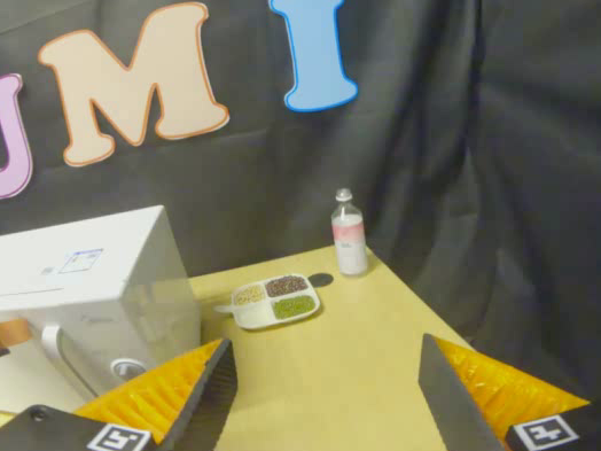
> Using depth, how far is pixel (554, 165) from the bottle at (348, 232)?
42.6 centimetres
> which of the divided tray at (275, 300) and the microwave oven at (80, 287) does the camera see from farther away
the divided tray
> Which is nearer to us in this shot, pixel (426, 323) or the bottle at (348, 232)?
pixel (426, 323)
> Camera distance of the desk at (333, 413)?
39.6 centimetres
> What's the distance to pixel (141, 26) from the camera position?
56.2 centimetres
